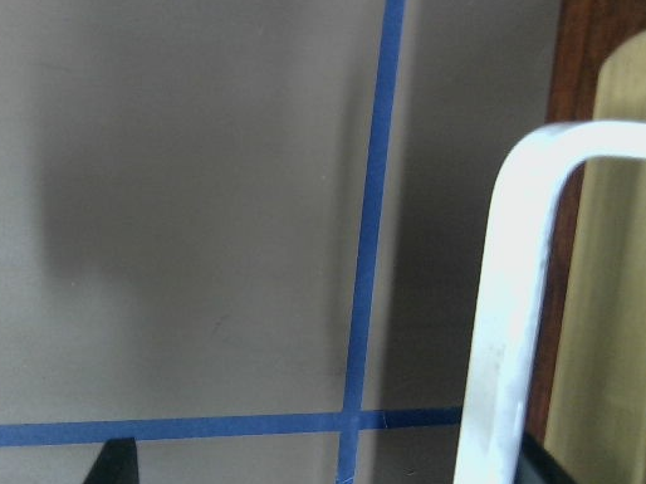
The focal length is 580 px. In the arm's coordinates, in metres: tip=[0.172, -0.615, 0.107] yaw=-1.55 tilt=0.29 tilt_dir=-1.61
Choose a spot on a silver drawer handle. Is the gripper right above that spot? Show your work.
Silver drawer handle: at (514, 313)
Spot straight below the gripper: (225, 334)
Offset right in the picture ≈ 0.037 m
Offset up in the picture ≈ 0.042 m
Picture right, in the arm's axes = (cos(yaw), sin(yaw)) = (cos(-1.55), sin(-1.55)) = (0.021, -1.000)
Picture up, in the arm's axes = (-sin(yaw), cos(yaw)) = (1.000, 0.021)
Move = offset right * picture right + offset up * picture up = 0.037 * (0.021, -1.000) + 0.042 * (1.000, 0.021) = (0.043, -0.036) m
Goal = tip + move = (0.172, -0.615) + (0.043, -0.036) = (0.215, -0.651) m
Distance to move = sqrt(0.043^2 + (-0.036)^2) = 0.056 m
Lined up (within 0.02 m)? 0.056 >= 0.02, so no
